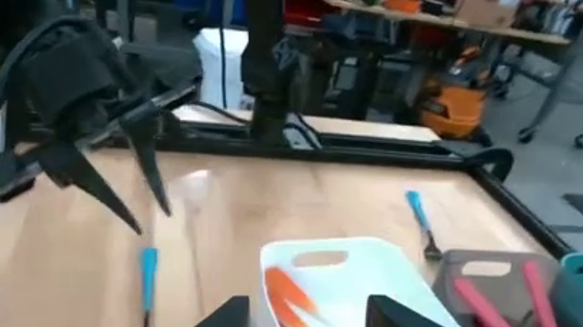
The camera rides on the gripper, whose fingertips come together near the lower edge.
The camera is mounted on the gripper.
Operator: In the direction the fingers point, how far is the blue fork handle seen at 150,253 ahead of the jaws?
A: 9.5 inches
B: 4.4 inches
C: 13.9 inches
D: 6.5 inches
Robot: C
Operator: Quick one: lateral offset from the jaws to the blue fork handle seen at 150,253?
A: 5.1 inches to the left
B: 5.1 inches to the right
Robot: A
